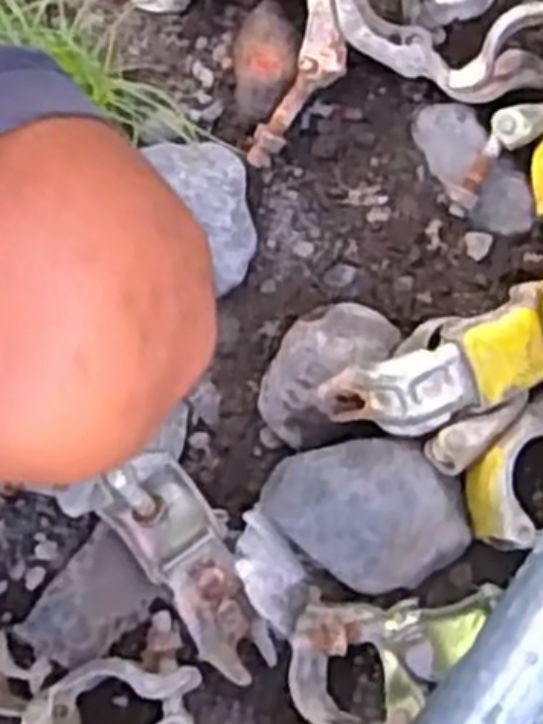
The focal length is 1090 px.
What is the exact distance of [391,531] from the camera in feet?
1.892

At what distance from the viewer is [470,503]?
579mm

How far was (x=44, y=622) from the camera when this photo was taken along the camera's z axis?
0.633 metres

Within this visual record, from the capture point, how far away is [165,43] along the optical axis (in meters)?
0.661

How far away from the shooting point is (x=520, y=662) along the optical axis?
1.583 ft

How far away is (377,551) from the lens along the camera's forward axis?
581 mm

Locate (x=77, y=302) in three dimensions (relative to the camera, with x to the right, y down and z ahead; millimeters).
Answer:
(-54, -17, 314)

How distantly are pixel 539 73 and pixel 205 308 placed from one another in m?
0.345

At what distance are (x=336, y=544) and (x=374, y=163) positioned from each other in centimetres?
22.5

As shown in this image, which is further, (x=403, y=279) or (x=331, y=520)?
(x=403, y=279)

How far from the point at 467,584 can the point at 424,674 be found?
0.065 metres

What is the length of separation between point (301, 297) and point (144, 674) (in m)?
0.224

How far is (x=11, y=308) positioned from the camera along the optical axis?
1.014ft

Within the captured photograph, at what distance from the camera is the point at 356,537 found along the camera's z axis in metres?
0.581

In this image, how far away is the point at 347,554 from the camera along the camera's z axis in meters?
0.583

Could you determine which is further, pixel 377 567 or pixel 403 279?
pixel 403 279

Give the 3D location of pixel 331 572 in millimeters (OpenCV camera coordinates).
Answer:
(33, 112, 587)

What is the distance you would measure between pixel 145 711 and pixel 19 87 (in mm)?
388

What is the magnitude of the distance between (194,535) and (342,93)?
10.62 inches

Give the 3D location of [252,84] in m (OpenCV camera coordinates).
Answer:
(-0.010, -0.162, 0.635)
